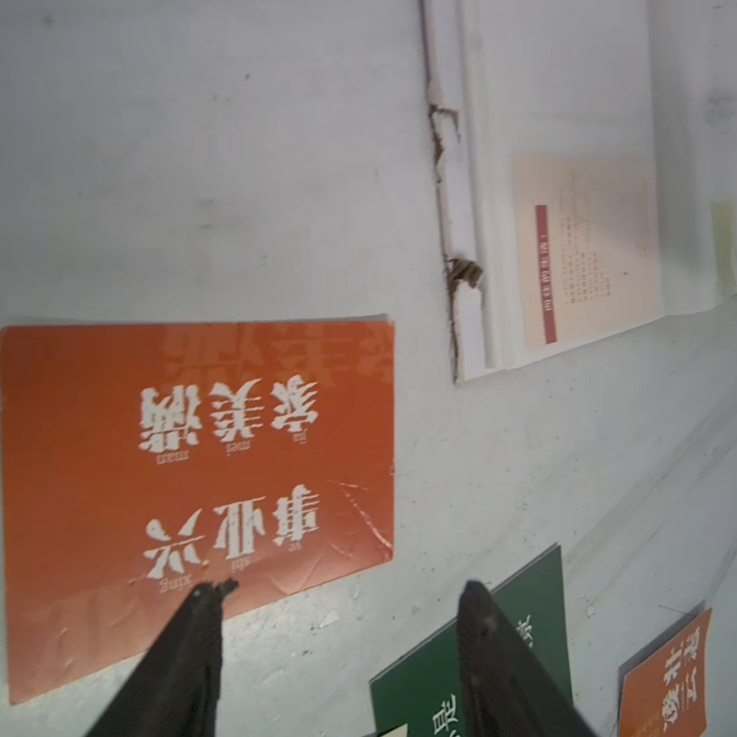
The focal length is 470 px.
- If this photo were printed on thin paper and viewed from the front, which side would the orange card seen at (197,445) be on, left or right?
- left
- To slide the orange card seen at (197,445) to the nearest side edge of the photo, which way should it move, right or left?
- left
